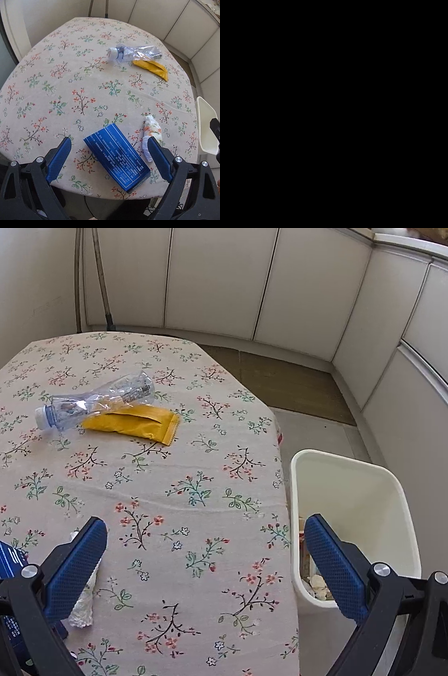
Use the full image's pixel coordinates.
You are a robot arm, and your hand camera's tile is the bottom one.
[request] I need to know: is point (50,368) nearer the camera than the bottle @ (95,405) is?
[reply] No
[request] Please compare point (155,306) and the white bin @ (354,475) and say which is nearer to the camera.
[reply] The white bin @ (354,475)
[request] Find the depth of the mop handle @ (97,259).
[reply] Approximately 56.2 cm
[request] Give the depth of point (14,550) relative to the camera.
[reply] Approximately 16.6 cm
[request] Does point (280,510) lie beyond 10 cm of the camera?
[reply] Yes
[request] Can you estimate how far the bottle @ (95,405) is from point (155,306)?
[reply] Approximately 83.7 cm
